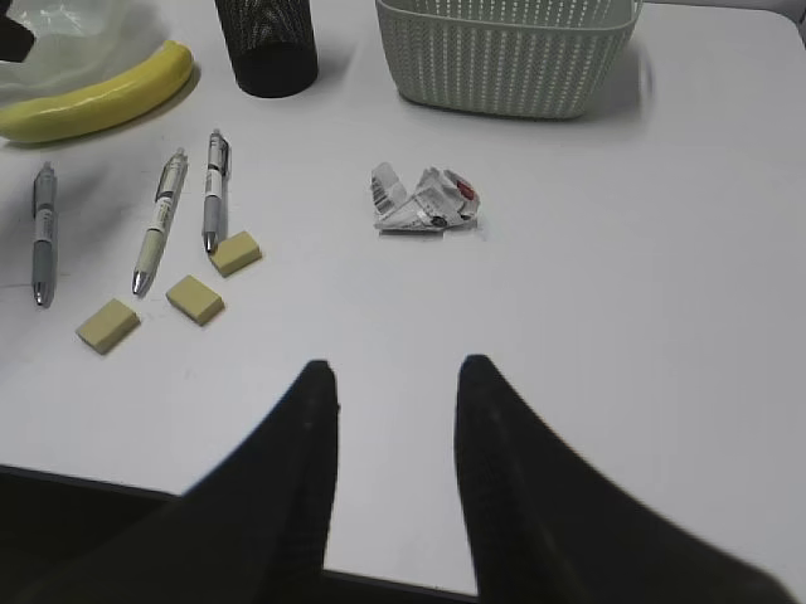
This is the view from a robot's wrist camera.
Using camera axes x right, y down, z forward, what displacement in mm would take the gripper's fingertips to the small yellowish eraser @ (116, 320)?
(-178, 0, 265)
